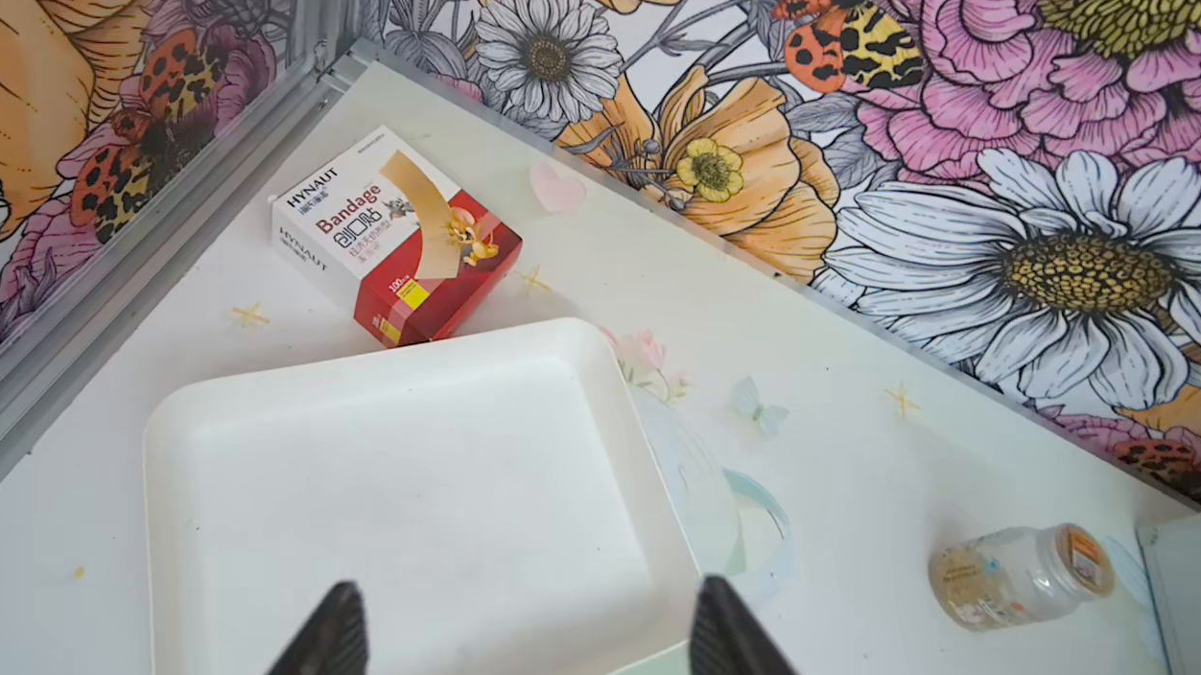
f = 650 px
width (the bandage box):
0.135 m
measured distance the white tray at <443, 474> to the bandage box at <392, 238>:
0.141 m
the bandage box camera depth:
0.416 m
